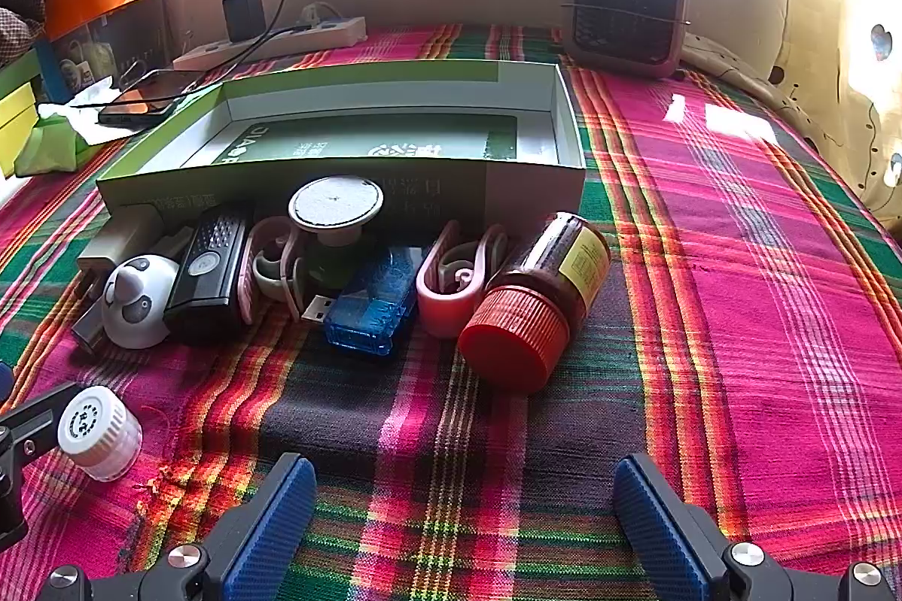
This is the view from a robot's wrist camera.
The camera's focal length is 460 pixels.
The width of the red cap is 1.0 inches.
The width of the brown pill bottle is 1.1 inches.
When the white round lid at pixel x=331, y=207 and the red cap are compared by camera distance, the farther is the white round lid.
Measured in 3D, the distance from the small dark fan heater at pixel x=623, y=21 to the green box at pixel x=477, y=143 is 9.6 inches.
